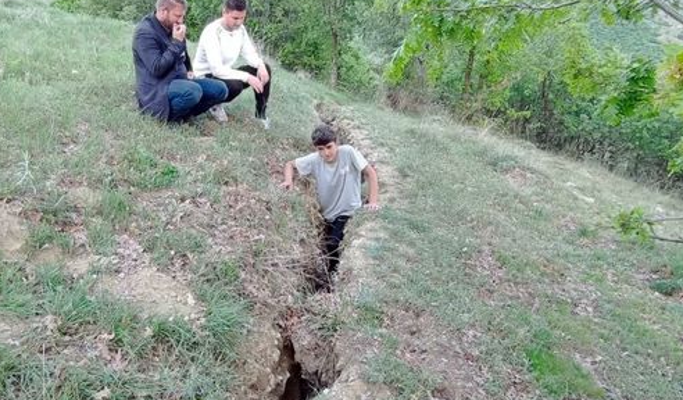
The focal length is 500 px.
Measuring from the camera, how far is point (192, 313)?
2.94 meters

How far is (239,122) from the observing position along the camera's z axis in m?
5.70

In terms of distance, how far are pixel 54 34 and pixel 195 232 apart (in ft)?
18.0

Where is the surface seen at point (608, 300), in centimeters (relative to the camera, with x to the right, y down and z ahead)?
(254, 97, 493)

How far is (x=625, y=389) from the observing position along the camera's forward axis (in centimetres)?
375

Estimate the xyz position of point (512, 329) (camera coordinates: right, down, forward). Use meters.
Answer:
(1.32, 1.01, 3.95)

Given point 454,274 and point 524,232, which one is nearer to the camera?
point 454,274

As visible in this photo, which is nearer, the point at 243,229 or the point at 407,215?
the point at 243,229

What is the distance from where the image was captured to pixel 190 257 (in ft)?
11.0

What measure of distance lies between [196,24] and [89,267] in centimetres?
1495

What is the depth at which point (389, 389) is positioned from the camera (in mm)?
3123

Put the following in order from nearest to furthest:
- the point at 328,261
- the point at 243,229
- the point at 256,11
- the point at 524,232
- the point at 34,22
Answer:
the point at 243,229
the point at 328,261
the point at 524,232
the point at 34,22
the point at 256,11

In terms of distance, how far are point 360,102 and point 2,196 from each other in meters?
10.00

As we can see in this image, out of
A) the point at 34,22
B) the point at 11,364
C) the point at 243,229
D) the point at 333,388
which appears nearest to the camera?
the point at 11,364

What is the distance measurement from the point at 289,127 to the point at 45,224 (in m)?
3.66

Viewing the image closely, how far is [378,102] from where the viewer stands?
14105 mm

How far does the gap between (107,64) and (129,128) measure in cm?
221

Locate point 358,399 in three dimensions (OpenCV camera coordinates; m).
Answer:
(0.10, 1.22, 3.04)

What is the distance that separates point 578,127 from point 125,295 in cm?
1721

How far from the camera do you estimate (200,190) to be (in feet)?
13.2

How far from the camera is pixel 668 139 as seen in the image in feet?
54.3

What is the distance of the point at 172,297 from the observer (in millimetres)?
3013
